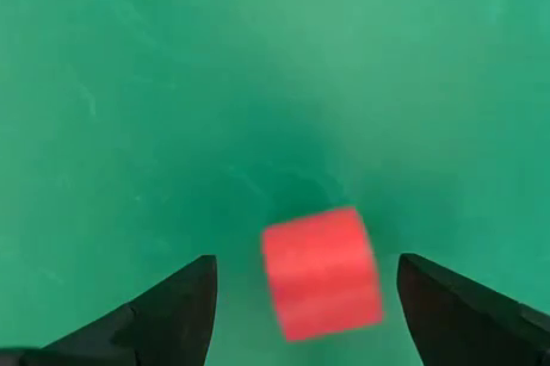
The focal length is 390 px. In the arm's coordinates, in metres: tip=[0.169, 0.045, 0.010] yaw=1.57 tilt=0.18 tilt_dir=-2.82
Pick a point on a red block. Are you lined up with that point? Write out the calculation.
Red block: at (321, 273)
Where the gripper would land: (306, 268)
Gap right in the picture ≈ 0.003 m
Gap up in the picture ≈ 0.006 m
Picture right, in the arm's axes = (cos(yaw), sin(yaw)) = (cos(1.57), sin(1.57)) = (0.001, 1.000)
Picture up, in the arm's axes = (-sin(yaw), cos(yaw)) = (-1.000, 0.001)
Move = gap right · picture right + gap up · picture up = 0.003 · (0.001, 1.000) + 0.006 · (-1.000, 0.001) = (-0.006, 0.003) m
Goal = tip + move = (0.169, 0.045) + (-0.006, 0.003) = (0.163, 0.048) m
Distance to move = √((-0.006)² + 0.003²) = 0.007 m
Lined up (within 0.02 m)? 0.007 < 0.02, so yes
